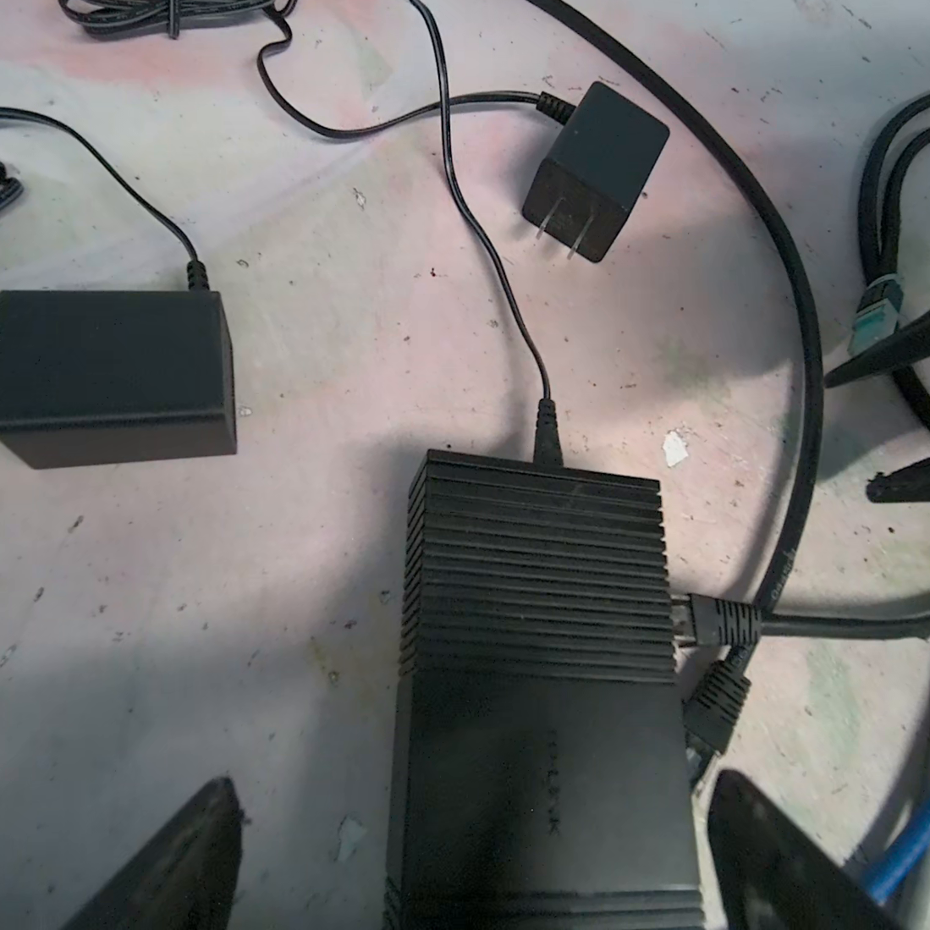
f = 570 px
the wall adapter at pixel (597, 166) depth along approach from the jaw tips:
6.2 in
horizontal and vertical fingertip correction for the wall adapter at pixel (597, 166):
right: 1.8 in, up: 3.4 in
